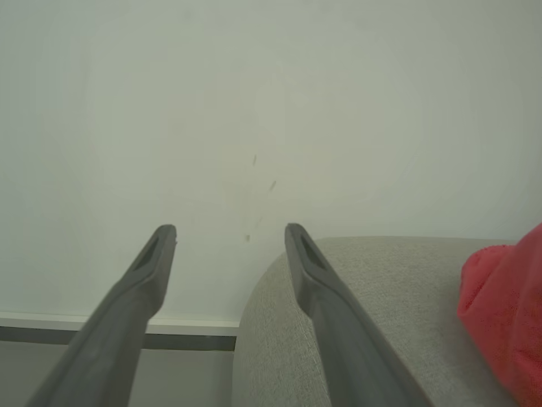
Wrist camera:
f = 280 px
Prompt: Estimate, in the real 3D scene, the distance from the plain red garment @ (x=539, y=305) to the spot at pixel (x=52, y=121). Answer in centimeters.
Response: 47.3 cm

Prompt: Measured from the camera, is the spot at pixel (x=397, y=241) farther than the plain red garment @ (x=539, y=305)? (yes/no)
Response: Yes

Prompt: Kindly provide the distance between the spot at pixel (x=316, y=217) and the spot at pixel (x=467, y=298). Answer in centimeters.
Response: 27.0 cm

Prompt: Say the depth of the spot at pixel (x=266, y=57). Answer in centimeters.
Response: 35.1 cm

Prompt: what is distance of the spot at pixel (x=316, y=217) to the camera
Answer in centimeters.
Response: 43.2 cm

Prompt: the spot at pixel (x=345, y=108) further from lens than the spot at pixel (x=467, y=298)
(yes/no)
Response: Yes

Prompt: I'm wondering how far the spot at pixel (x=266, y=57) is from the spot at pixel (x=505, y=73). Answer in centimeters.
Response: 32.6 cm

